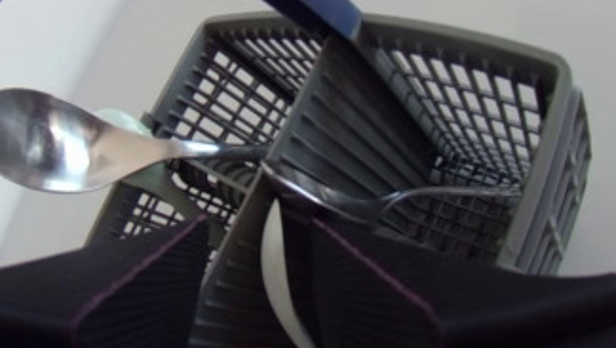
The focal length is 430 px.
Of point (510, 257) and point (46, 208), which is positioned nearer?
point (510, 257)

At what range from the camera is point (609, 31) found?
0.182 meters

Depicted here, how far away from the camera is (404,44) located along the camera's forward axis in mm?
121

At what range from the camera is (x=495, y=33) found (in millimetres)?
224

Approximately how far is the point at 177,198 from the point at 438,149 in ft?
0.369

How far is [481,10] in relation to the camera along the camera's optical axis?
23.3 cm

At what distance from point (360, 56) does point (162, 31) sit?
1.267ft

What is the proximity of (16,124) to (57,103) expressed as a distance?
0.020 meters

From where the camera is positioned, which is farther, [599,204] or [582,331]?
[599,204]

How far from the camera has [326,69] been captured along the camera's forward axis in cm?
12.5

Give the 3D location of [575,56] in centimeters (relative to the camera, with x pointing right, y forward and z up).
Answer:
(14.4, 19.2, 5.6)

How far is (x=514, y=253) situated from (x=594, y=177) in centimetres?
12.9

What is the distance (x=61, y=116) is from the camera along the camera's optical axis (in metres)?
0.136

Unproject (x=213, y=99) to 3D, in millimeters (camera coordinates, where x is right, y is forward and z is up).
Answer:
(-40, 178, 31)

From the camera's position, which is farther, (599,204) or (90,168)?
(599,204)

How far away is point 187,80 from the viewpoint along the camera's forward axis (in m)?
0.170

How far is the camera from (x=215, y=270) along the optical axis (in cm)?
12.1

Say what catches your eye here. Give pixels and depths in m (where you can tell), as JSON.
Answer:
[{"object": "spoon", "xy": [37, 141], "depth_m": 0.126}, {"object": "shiny cutlery handle", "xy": [282, 290]}, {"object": "fork", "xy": [373, 208]}]
